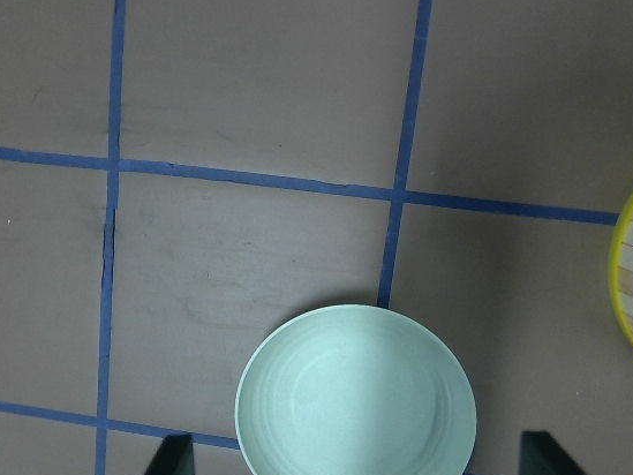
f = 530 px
Depth of the spot at column 102, row 233 from the viewer? Use a full sentence.
The spot at column 102, row 233 has a depth from the camera of 46.3 cm.

How far does the camera sit from the spot at column 314, row 92? Use a full sentence.
The camera is separated from the spot at column 314, row 92 by 42.9 cm.

What's the z-distance of the spot at column 157, row 306 from the camera? Use a full sentence.
The camera sees the spot at column 157, row 306 at a depth of 46.7 cm.

Which object has the greater depth, the spot at column 253, row 46 or the spot at column 556, row 449? Use a full sentence.
Of the pair the spot at column 253, row 46 and the spot at column 556, row 449, the one farther out is the spot at column 253, row 46.

How much is the distance from the spot at column 556, row 449 to the spot at column 208, row 201? Use a full sentence.
In the real scene, the spot at column 556, row 449 and the spot at column 208, row 201 are separated by 36.1 cm, point to point.

What's the distance from my viewpoint to the spot at column 343, row 311? Use a full sentence.
The spot at column 343, row 311 sits 43.4 cm from the camera.

So how far is the spot at column 314, row 92 from the spot at column 343, row 311? Use a full sentence.
The distance from the spot at column 314, row 92 to the spot at column 343, row 311 is 17.8 cm.

